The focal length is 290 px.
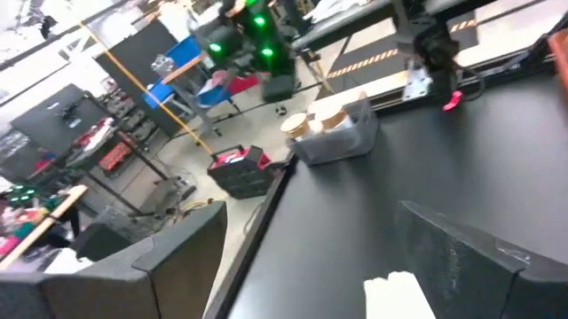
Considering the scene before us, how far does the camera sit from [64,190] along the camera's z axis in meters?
2.490

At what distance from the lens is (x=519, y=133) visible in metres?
0.440

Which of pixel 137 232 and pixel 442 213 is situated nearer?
pixel 442 213

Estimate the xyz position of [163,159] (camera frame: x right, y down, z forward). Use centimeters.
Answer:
(-198.2, -4.9, 462.7)

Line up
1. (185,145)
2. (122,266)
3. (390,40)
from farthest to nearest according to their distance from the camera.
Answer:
1. (185,145)
2. (390,40)
3. (122,266)

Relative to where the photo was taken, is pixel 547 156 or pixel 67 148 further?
pixel 67 148

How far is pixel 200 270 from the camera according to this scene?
0.081 metres

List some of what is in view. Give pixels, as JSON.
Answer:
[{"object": "clear bin", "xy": [342, 141]}]

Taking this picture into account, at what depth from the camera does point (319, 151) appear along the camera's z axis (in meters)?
0.648

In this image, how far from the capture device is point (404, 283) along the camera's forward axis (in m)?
0.345

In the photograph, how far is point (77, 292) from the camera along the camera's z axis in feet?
0.132

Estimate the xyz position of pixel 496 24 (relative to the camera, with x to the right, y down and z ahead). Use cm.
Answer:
(156.5, -102.8, 212.0)

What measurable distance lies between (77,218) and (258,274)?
3274 mm

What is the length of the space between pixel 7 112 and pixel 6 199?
1.981m

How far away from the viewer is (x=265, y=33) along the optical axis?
18.70 inches

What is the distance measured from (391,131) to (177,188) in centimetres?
311.6

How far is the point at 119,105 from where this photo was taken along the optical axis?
15.101 ft

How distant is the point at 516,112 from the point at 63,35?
545.7 centimetres
